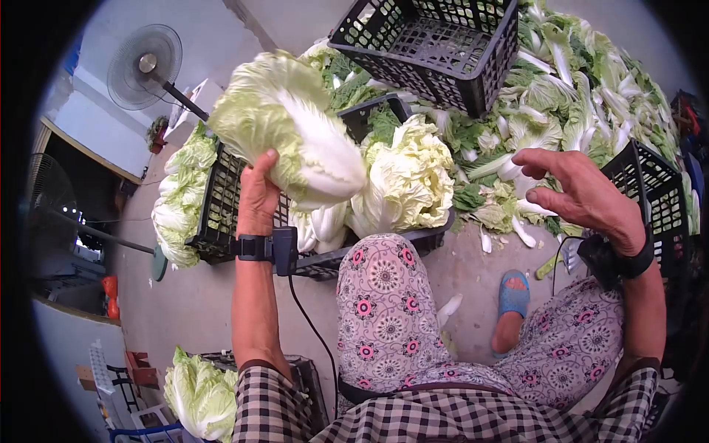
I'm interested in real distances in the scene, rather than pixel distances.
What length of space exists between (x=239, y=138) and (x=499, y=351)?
685 mm

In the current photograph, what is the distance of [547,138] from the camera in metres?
0.468

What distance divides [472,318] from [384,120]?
0.560 m

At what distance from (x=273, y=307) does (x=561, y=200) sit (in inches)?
14.71

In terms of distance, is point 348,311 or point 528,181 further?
point 528,181

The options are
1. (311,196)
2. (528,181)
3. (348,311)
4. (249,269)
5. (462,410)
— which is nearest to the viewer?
(462,410)

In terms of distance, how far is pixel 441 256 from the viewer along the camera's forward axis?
0.611 m

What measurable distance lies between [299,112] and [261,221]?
171 mm

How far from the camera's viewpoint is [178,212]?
54.1 cm

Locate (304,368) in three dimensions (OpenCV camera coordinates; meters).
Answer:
(-0.214, 0.443, 0.579)

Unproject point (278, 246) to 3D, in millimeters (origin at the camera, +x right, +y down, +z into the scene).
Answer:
(-130, 28, 292)

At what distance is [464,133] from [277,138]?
1.614ft

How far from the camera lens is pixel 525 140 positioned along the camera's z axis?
1.563 feet

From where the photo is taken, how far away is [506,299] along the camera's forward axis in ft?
1.605

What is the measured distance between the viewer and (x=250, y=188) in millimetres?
276

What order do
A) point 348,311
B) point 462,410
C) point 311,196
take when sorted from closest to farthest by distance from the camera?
point 462,410
point 348,311
point 311,196

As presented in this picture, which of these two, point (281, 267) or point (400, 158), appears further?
point (400, 158)

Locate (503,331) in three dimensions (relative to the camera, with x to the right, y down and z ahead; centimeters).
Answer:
(30.9, 25.0, 43.3)

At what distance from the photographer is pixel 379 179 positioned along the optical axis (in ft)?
1.159

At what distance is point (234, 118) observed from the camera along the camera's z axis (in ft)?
0.775

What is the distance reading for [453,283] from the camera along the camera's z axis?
585 mm

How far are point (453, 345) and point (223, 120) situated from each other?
0.707 metres

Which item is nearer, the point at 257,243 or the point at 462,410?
the point at 462,410
